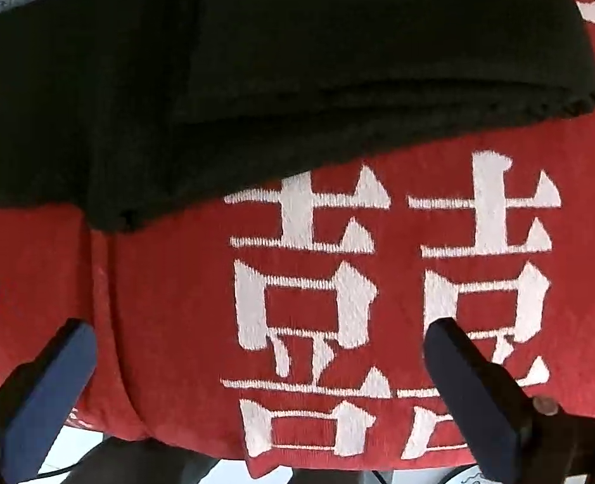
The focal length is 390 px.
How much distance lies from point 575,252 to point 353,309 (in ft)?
0.482

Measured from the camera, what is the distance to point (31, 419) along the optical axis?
0.067m

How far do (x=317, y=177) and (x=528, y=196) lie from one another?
0.416 ft

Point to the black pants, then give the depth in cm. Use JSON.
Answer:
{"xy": [243, 77], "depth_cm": 17.5}

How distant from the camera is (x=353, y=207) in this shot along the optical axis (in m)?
0.211

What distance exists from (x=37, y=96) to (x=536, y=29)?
31.4 cm

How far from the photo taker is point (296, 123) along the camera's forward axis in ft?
0.622

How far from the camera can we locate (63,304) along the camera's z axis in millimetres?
253

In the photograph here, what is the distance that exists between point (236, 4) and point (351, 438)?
0.901 ft

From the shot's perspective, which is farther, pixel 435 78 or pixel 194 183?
pixel 194 183

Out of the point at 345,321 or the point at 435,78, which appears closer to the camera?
the point at 435,78

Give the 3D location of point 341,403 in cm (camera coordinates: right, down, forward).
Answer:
(2.9, 10.2, 23.2)

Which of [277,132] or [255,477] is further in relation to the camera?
[255,477]

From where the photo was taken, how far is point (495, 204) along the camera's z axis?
0.665 ft

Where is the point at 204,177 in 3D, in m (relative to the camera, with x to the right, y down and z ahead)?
(-0.049, -0.034, 0.200)

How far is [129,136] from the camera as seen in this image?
0.204 m

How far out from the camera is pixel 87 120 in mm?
214

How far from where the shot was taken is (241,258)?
0.223 meters
